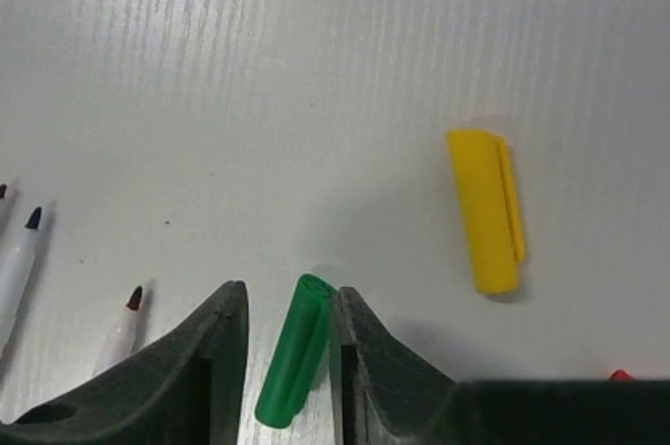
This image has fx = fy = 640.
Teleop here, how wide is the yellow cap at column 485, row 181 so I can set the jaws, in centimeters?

1.4

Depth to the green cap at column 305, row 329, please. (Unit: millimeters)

172

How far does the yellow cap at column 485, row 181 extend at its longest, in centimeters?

4.2

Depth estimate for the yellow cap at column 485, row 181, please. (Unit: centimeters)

15.8

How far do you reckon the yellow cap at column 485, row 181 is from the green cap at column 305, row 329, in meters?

0.061

